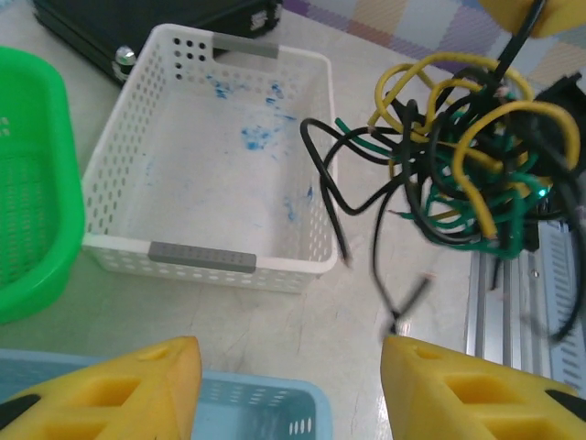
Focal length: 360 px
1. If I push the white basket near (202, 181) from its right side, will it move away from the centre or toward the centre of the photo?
away from the centre
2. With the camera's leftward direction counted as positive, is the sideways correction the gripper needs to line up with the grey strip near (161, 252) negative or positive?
positive
